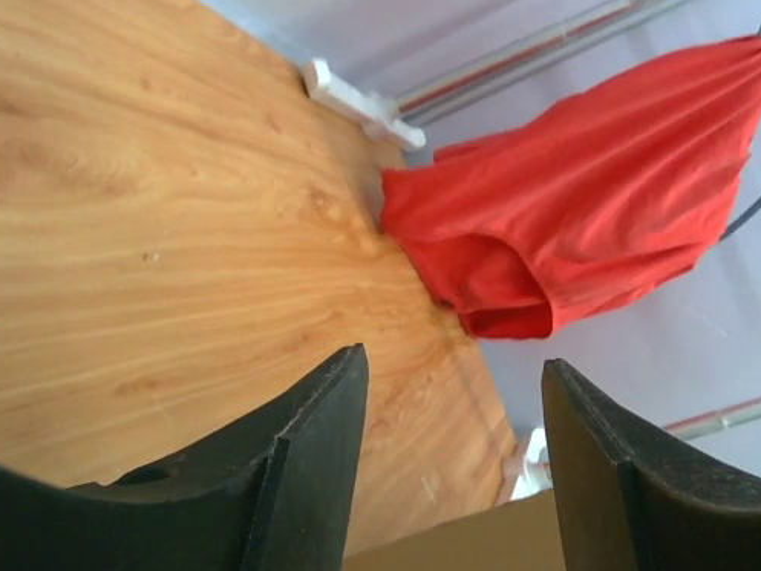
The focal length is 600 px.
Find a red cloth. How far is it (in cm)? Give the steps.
Pixel: (545, 224)
Opposite edges: (419, 273), (753, 134)
Span in the image = √((753 - 419)² + (273 - 134)²) = 362 px
True span ≈ 39.0 cm
Distance = focal length × true span / span in the image = 600 × 39.0 / 362 = 64.6 cm
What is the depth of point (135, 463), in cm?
23.0
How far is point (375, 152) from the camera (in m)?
0.741
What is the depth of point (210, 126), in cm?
38.3
